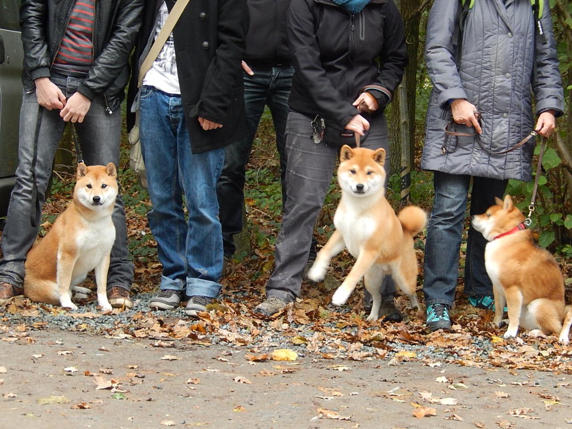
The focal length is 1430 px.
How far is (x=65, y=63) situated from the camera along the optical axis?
1005 cm

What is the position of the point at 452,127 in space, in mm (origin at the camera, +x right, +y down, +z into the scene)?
(1118, -585, 9586)

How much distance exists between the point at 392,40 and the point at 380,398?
371 cm

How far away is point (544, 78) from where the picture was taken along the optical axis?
968 centimetres

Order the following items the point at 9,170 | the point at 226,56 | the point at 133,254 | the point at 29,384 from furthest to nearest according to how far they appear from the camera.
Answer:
1. the point at 133,254
2. the point at 9,170
3. the point at 226,56
4. the point at 29,384

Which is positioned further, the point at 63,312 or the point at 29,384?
the point at 63,312

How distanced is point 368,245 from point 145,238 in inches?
258

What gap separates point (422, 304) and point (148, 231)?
600 cm

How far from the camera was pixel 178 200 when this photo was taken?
10469 mm

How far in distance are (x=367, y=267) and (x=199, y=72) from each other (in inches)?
67.0

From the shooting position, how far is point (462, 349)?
8922 mm

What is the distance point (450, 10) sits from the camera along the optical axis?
941 centimetres

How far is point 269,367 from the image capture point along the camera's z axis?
795cm

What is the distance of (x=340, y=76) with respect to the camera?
9.77 meters

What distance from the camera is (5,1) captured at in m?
11.5

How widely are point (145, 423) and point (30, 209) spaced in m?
4.40

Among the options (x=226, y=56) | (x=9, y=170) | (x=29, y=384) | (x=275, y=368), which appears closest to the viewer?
(x=29, y=384)

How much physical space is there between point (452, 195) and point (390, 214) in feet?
1.54

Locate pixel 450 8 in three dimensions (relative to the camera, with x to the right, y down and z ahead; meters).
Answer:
(1.08, -1.36, 9.41)

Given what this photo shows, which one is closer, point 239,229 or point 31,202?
point 31,202

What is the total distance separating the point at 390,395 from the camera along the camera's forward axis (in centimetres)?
710

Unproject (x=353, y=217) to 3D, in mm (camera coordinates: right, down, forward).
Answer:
(442, 22, 9398)

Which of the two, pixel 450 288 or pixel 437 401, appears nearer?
pixel 437 401
